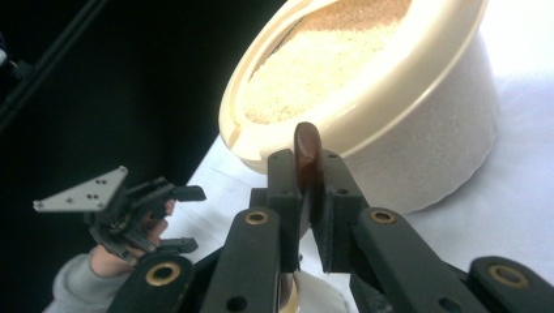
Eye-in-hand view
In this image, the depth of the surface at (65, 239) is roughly 99.9 cm.
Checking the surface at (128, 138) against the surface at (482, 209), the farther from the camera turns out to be the surface at (128, 138).
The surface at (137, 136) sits 110.5 cm from the camera.
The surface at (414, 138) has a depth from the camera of 16.1 cm.
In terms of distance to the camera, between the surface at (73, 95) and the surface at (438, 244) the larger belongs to the surface at (73, 95).
